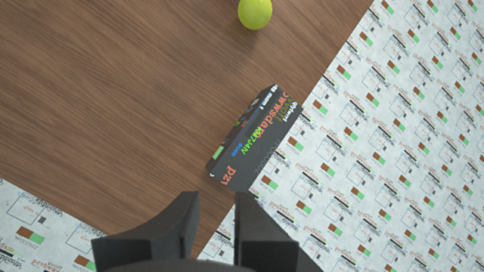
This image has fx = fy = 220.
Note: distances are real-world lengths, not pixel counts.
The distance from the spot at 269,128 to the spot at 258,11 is 139 mm.
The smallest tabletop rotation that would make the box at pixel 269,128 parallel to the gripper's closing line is 55°.
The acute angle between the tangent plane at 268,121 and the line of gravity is 90°.
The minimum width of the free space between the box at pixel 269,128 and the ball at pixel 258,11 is 77 mm.
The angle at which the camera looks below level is 76°.
